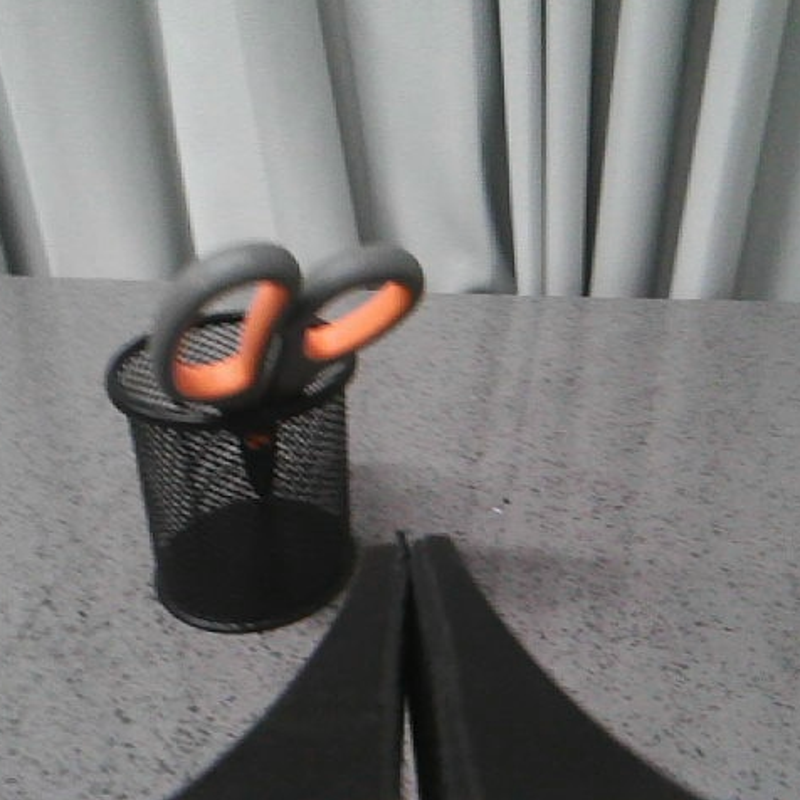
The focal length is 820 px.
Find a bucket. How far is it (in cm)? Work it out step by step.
Position in the image: (241, 483)
Edges: (142, 484), (348, 484)
Size in pixels = 348 − 142 = 206 px
True size ≈ 7.3 cm
Depth = focal length × true size / size in pixels = 820 × 7.3 / 206 = 29.1 cm
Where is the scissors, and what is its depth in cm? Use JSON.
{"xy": [279, 323], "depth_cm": 22.8}
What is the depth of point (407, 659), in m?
0.087
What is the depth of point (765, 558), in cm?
34.2
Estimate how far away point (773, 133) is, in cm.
56.4
